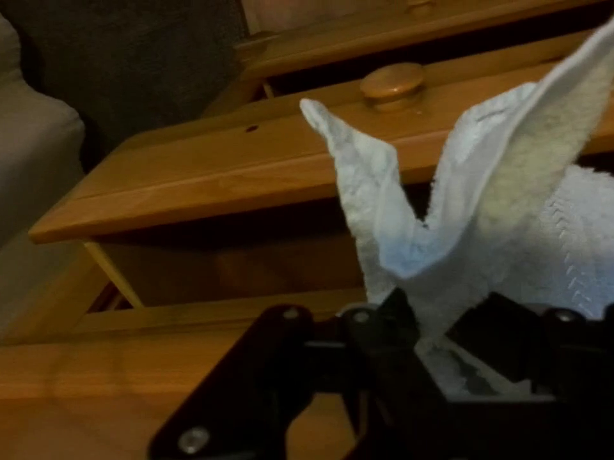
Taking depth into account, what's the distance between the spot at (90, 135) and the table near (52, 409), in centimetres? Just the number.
108.1
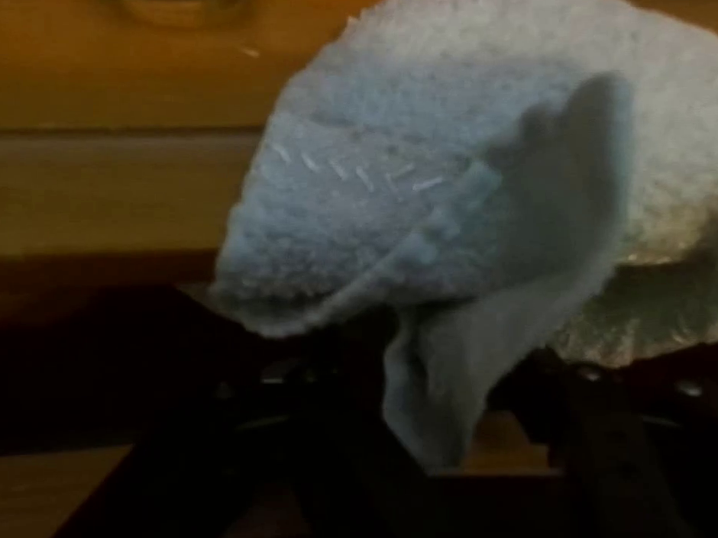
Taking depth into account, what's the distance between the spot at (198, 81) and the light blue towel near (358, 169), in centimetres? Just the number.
4.1
